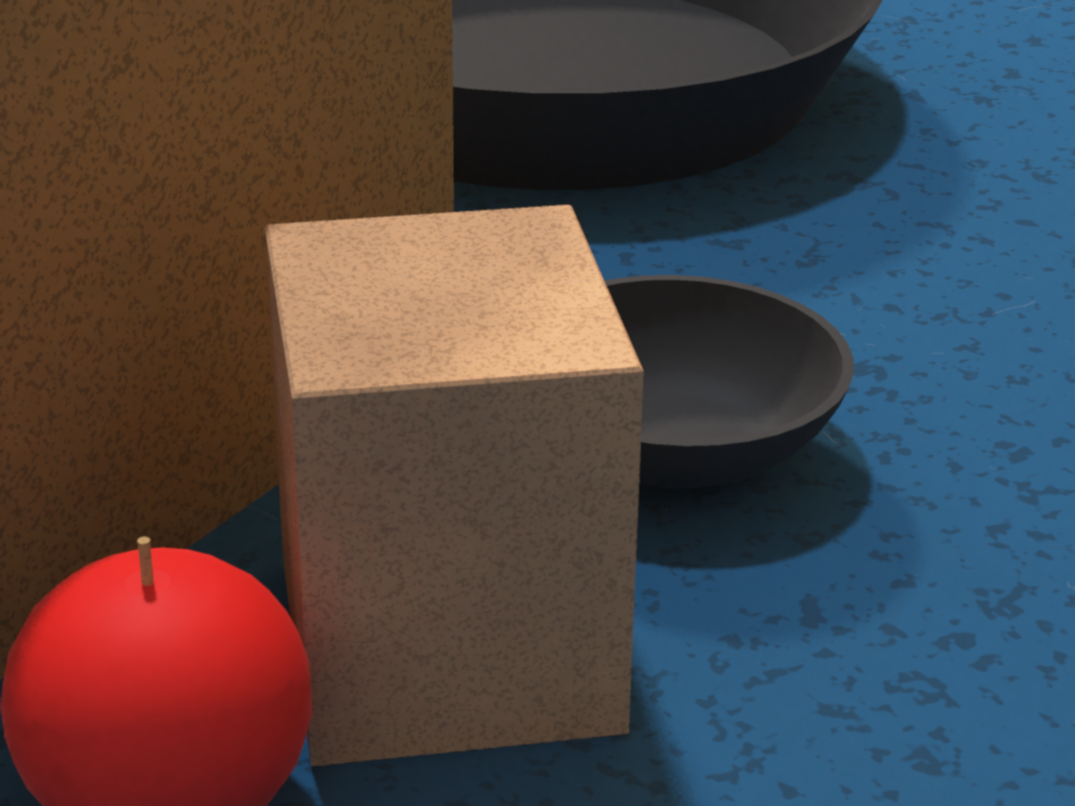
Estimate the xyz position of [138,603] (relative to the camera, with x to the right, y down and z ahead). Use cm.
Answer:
(-8.0, 4.0, 44.4)

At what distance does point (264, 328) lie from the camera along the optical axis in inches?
22.25

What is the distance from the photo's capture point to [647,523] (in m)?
0.577

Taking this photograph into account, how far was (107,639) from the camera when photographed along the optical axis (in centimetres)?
43.9

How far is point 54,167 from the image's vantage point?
48.2 cm

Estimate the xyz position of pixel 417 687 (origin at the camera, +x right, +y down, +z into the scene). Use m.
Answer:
(-0.026, 0.062, 0.485)

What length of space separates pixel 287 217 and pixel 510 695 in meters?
0.143

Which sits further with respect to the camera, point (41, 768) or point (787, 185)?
point (787, 185)

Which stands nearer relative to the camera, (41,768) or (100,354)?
(41,768)

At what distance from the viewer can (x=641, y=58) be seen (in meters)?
0.843

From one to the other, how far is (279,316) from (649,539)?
13.9 centimetres

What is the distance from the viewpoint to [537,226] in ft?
1.672

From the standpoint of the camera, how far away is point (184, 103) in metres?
0.513

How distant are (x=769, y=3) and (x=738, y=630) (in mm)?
396

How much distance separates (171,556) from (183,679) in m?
0.034

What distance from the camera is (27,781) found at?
0.451 meters

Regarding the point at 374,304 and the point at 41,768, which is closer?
the point at 41,768
